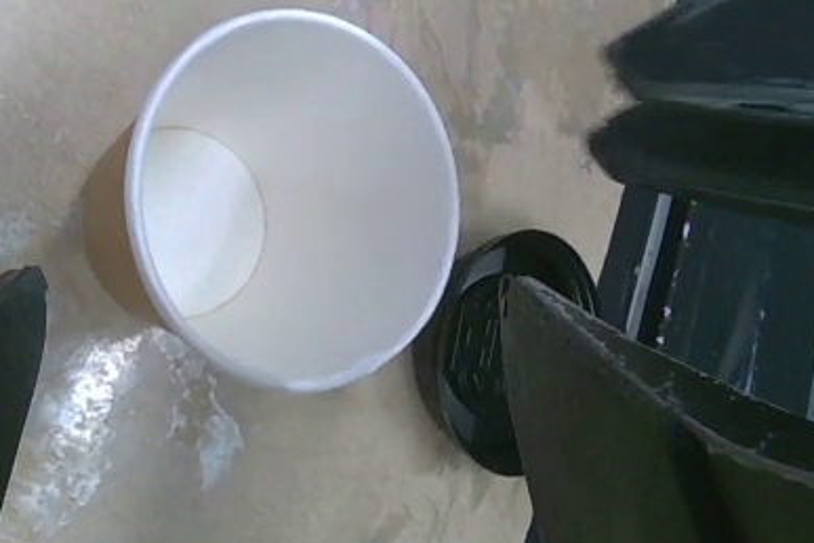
Question: After going 190 millimeters forward, am I still short of the lidless tan paper cup at (270, 215)? (Y/N)
Answer: N

Question: Is the robot's tool lined up with the lidless tan paper cup at (270, 215), allowing 50 millimeters of error? (Y/N)
Answer: N

